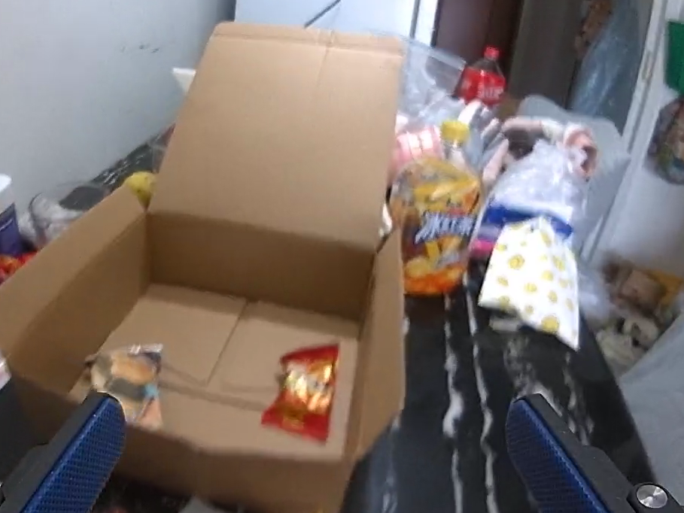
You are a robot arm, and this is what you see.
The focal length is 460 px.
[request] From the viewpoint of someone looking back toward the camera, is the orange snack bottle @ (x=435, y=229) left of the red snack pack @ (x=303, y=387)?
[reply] yes
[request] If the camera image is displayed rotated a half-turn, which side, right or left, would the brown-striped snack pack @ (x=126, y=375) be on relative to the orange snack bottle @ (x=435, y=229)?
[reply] right
